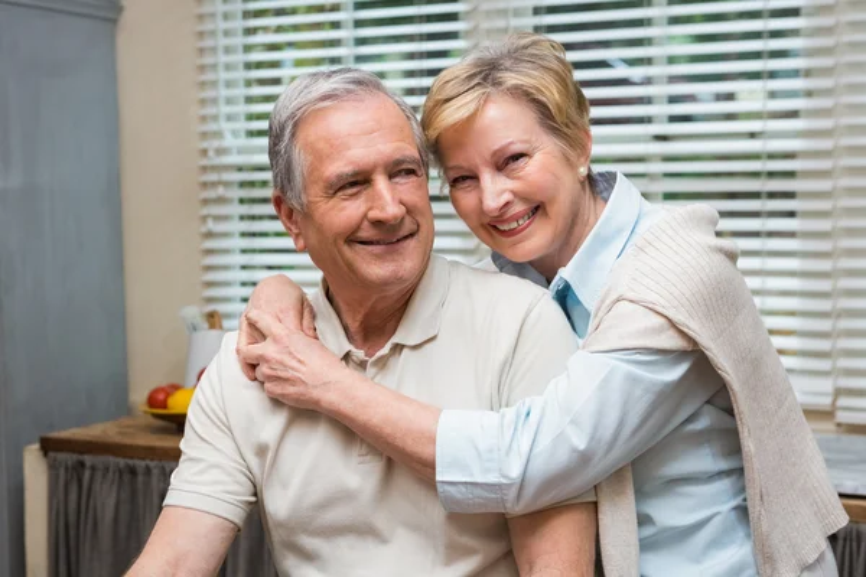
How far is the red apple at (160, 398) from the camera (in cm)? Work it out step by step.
Opposite edges: (147, 406), (177, 387)
True size ≈ 10.2 cm
Size in the image = sqrt((177 - 147)^2 + (406 - 387)^2) = 36 px
Focal length ≈ 1120 px
Depth = focal length * true size / size in the image = 1120 * 10.2 / 36 = 317.3 cm
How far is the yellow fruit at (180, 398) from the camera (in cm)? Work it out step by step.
Opposite edges: (167, 400), (191, 400)
True size ≈ 6.5 cm
Size in the image = 191 - 167 = 24 px
Depth = focal length * true size / size in the image = 1120 * 6.5 / 24 = 303.3 cm
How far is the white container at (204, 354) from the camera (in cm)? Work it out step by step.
Opposite edges: (201, 329), (193, 386)
True size ≈ 16.6 cm
Size in the image = sqrt((201 - 193)^2 + (386 - 329)^2) = 58 px
Depth = focal length * true size / size in the image = 1120 * 16.6 / 58 = 320.6 cm
